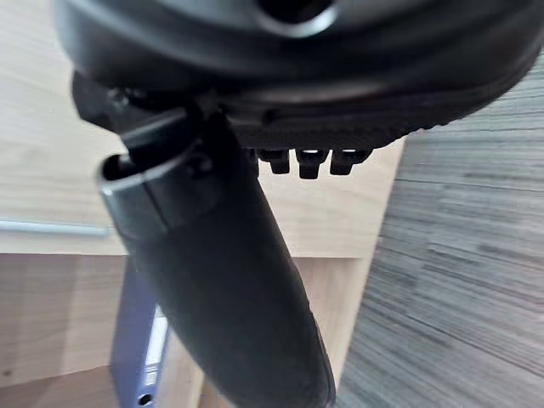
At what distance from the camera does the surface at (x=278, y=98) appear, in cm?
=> Estimated at 4.8 centimeters.
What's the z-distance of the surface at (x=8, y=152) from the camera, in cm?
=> Approximately 20.2 centimeters.
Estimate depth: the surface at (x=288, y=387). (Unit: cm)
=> Maybe 6.5 centimeters.
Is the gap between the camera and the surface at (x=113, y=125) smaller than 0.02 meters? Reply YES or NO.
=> NO
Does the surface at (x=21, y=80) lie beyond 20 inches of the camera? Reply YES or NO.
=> NO
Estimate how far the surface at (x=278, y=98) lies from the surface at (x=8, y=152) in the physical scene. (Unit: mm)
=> About 266 millimeters, straight-line.
